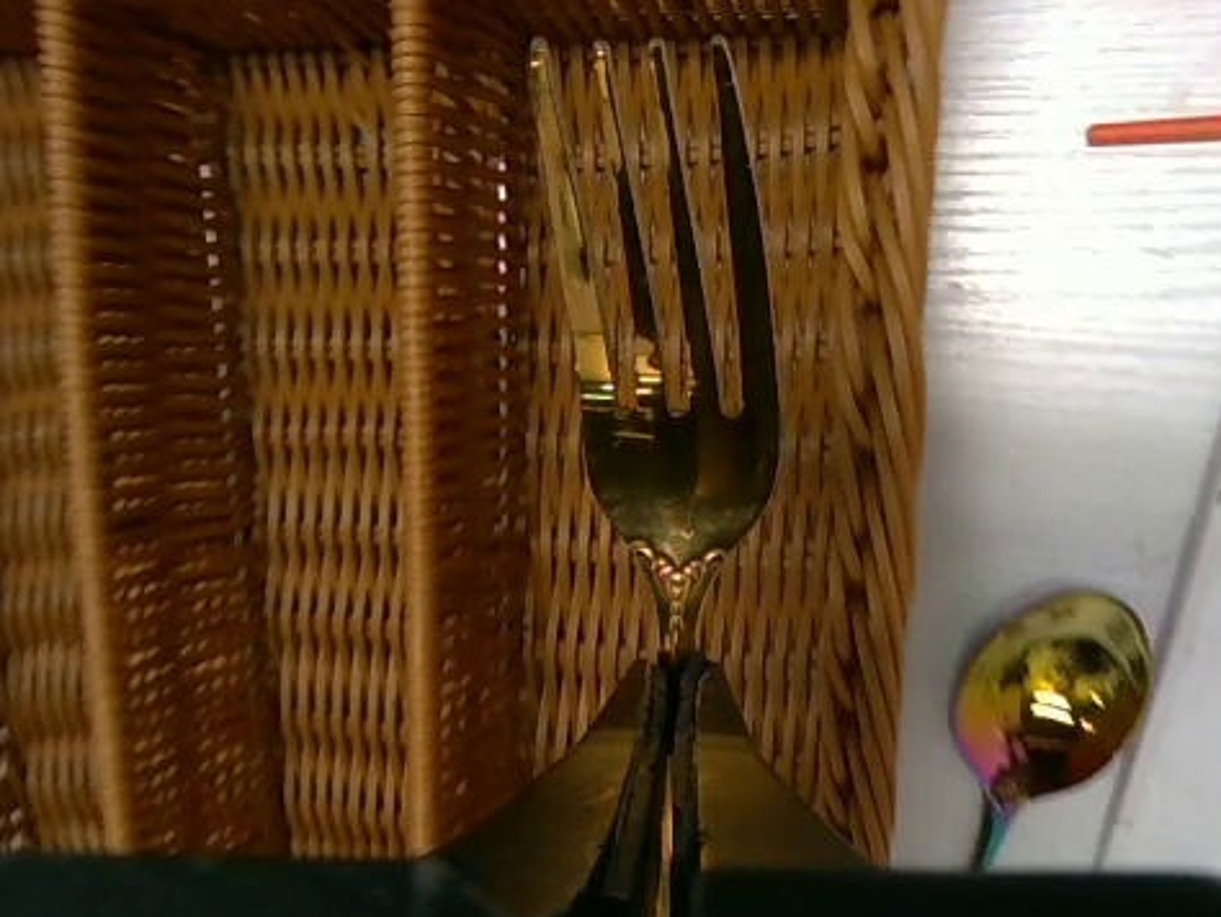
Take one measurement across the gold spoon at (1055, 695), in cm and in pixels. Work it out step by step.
Actual size ≈ 5.5 cm
Opposite edges: (969, 767), (1141, 624)
Size in pixels = √((1141 - 969)² + (767 - 624)²) = 224 px
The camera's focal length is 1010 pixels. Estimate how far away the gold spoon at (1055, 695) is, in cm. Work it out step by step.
Distance from the camera = focal length · actual size / size in pixels = 1010 · 5.5 / 224 = 24.8 cm
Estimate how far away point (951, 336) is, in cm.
24.4
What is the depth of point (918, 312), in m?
0.192
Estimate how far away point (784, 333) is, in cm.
24.6
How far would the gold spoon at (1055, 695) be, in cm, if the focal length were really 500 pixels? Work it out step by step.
Distance from the camera = focal length · actual size / size in pixels = 500 · 5.5 / 224 = 12.3 cm
